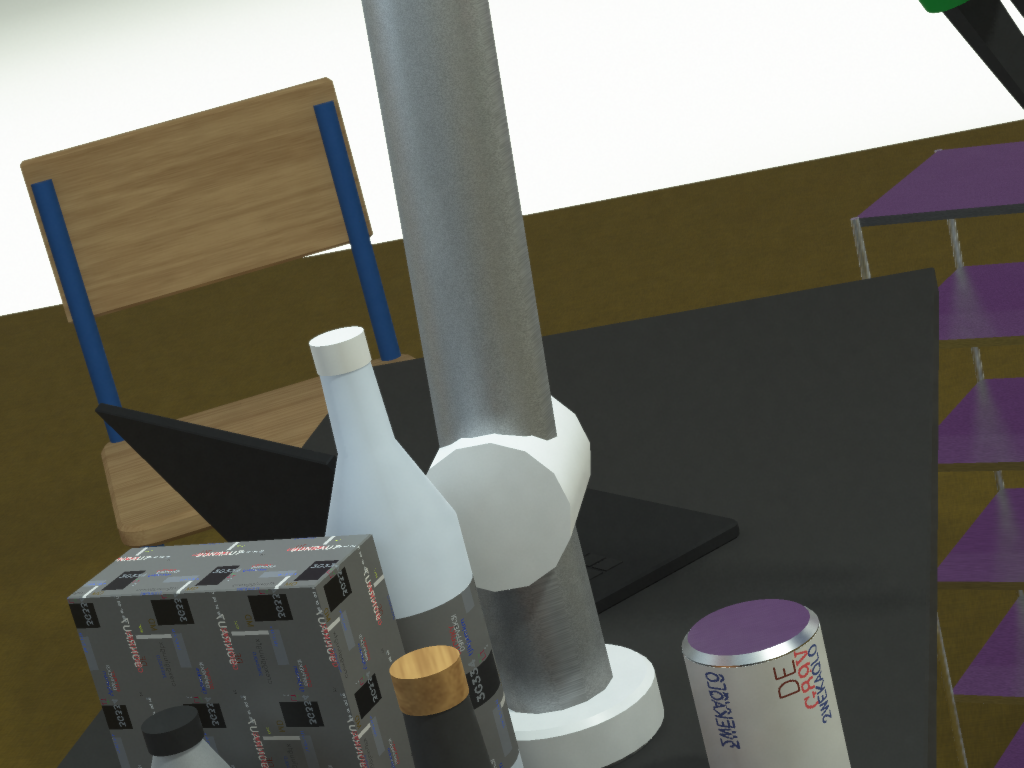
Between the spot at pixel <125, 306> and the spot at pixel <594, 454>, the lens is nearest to the spot at pixel <594, 454>.
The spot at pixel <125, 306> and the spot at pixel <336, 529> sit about 1.75 m from each other.
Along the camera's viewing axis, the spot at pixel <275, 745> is 1.15 m out.
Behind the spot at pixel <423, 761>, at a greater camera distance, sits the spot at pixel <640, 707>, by 0.38 m.
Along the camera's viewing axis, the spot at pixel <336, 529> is 1.18 m out.
